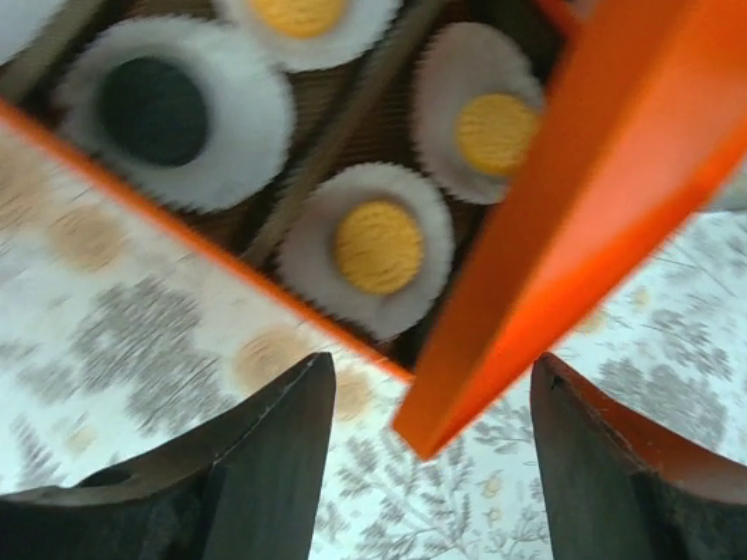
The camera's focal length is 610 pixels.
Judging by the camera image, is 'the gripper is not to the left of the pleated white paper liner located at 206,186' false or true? true
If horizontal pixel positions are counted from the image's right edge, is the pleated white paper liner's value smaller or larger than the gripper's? larger
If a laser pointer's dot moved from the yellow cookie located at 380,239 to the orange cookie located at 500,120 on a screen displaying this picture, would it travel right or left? right
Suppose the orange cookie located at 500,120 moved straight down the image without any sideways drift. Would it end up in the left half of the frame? no
